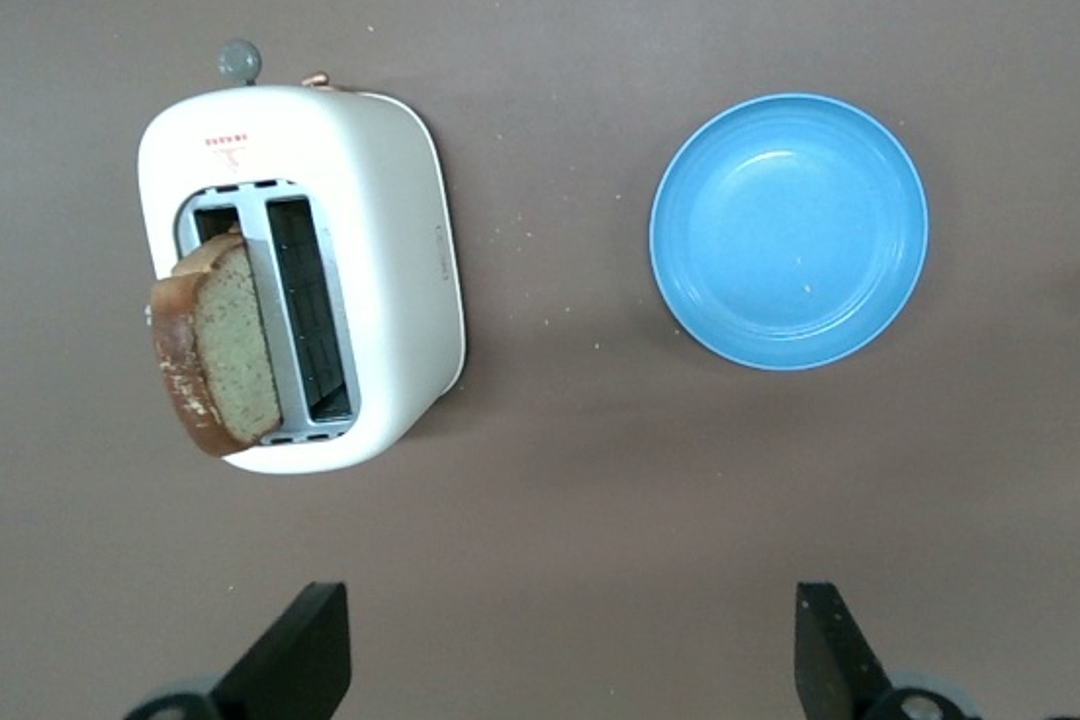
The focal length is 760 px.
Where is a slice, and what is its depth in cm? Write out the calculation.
Location: (206, 308)
Endpoints: (191, 254), (233, 451)
Apparent size = √((233 - 191)² + (451 - 254)²) = 201 px
True size ≈ 10.3 cm
Depth = focal length · true size / apparent size = 760 · 10.3 / 201 = 38.9 cm
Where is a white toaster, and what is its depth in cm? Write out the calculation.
Location: (327, 177)
Endpoints: (275, 87), (338, 466)
Apparent size = √((338 - 275)² + (466 - 87)²) = 384 px
True size ≈ 21.4 cm
Depth = focal length · true size / apparent size = 760 · 21.4 / 384 = 42.4 cm
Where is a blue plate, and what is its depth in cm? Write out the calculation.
Location: (787, 214)
Endpoints: (650, 231), (926, 231)
Apparent size = 926 - 650 = 276 px
True size ≈ 19.7 cm
Depth = focal length · true size / apparent size = 760 · 19.7 / 276 = 54.2 cm
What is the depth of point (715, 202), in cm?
55.6
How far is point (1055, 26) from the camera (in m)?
0.53
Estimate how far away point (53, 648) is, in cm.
66.2
